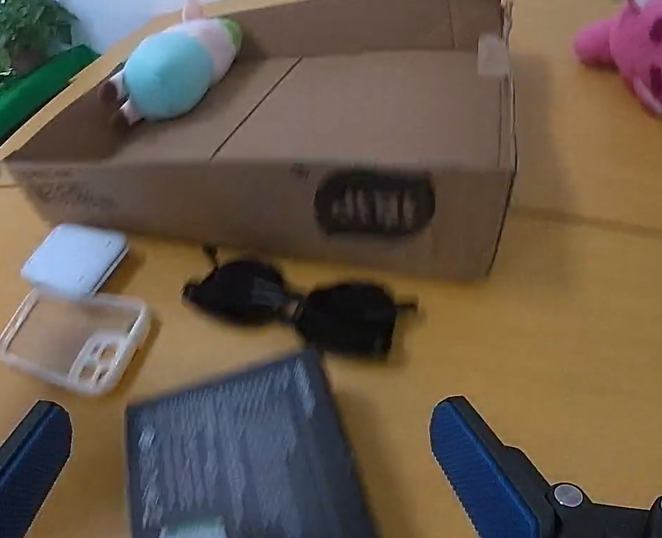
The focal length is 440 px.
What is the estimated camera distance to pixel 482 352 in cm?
22.7

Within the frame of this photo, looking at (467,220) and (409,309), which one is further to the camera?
(409,309)

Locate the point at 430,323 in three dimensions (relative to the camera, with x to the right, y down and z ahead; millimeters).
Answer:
(57, 30, 245)

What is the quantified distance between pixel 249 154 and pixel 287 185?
161 mm

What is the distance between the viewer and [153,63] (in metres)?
0.42

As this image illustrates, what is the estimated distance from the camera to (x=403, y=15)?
455mm

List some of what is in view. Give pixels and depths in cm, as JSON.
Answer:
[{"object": "dark box", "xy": [248, 478], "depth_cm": 16.4}]

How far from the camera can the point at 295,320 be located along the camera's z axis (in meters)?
0.26

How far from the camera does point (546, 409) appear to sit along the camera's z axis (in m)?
0.20

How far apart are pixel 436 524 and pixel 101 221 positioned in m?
0.36

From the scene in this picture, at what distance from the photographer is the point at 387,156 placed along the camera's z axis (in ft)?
1.13

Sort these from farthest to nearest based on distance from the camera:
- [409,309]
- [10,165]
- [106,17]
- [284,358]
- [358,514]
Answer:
[106,17], [10,165], [409,309], [284,358], [358,514]

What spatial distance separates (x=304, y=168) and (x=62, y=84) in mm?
1373

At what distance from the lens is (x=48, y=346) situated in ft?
0.94

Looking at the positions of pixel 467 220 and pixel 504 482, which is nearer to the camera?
pixel 504 482

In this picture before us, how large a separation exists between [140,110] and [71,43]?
1.12 m

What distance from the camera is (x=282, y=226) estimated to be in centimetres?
27.8

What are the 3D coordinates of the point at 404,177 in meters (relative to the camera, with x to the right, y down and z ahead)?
(0.037, -0.045, 0.214)
